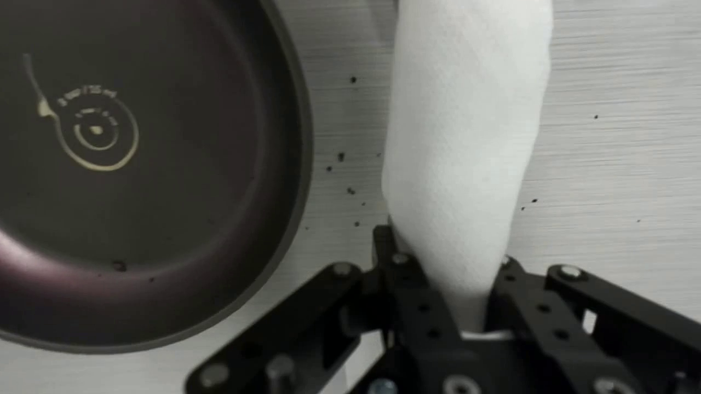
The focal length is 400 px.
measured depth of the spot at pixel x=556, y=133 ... 0.301 metres
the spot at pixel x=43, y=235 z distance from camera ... 0.317 metres
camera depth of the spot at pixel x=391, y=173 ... 0.138 metres
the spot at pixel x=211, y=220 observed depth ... 0.318 metres
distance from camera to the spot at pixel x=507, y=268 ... 0.126 metres
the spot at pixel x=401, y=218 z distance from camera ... 0.137 metres
